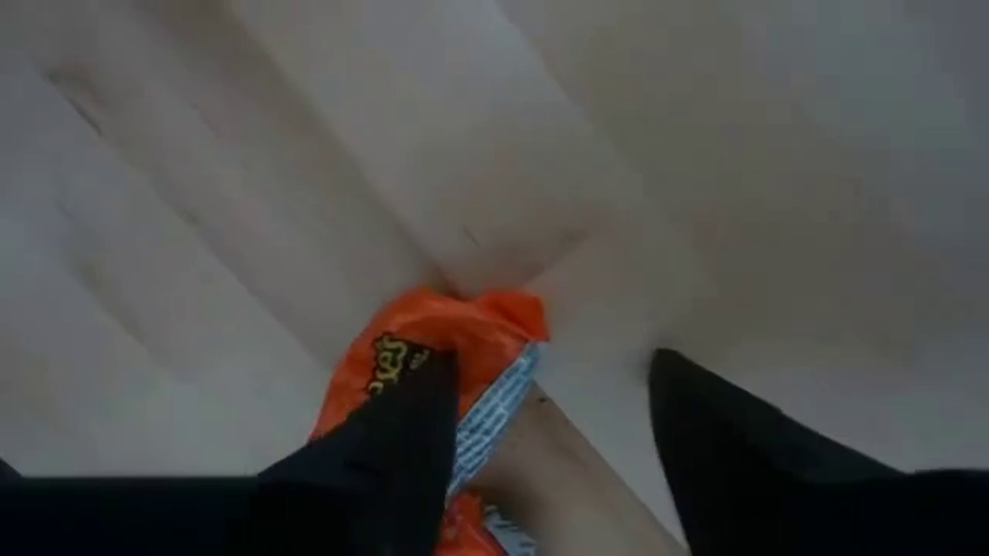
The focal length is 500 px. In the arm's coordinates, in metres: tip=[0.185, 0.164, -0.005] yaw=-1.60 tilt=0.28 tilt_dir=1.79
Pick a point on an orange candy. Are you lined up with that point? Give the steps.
Orange candy: pixel (428, 326)
Where the gripper would land: (549, 365)
Gap right in the image ≈ -0.023 m
Gap up in the image ≈ 0.012 m
Image right, in the arm's axes = (cos(yaw), sin(yaw)) = (cos(-1.60), sin(-1.60)) = (-0.029, -1.000)
Image up, in the arm's axes = (-sin(yaw), cos(yaw)) = (1.000, -0.029)
Move = gap right × image right + gap up × image up = -0.023 × (-0.029, -1.000) + 0.012 × (1.000, -0.029) = (0.013, 0.023) m
Goal = tip + move = (0.185, 0.164) + (0.013, 0.023) = (0.198, 0.187) m
Length of the move = √(0.013² + 0.023²) = 0.026 m
Lined up (within 0.02 m)? 0.026 ≥ 0.02, so no
